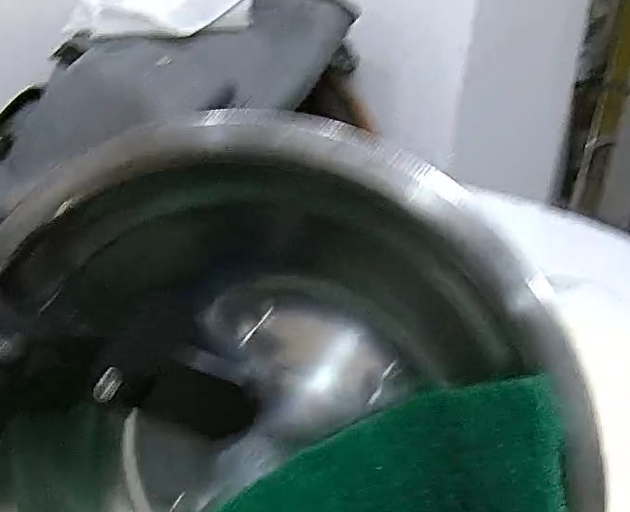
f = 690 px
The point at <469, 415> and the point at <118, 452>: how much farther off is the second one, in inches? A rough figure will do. 2
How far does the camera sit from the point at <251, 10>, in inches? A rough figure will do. 27
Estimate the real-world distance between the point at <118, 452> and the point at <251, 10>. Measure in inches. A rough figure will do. 23
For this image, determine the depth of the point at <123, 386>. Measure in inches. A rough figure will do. 6
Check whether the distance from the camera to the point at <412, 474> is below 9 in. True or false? True
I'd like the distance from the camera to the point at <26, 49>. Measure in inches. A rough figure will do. 31
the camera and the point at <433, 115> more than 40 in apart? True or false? False
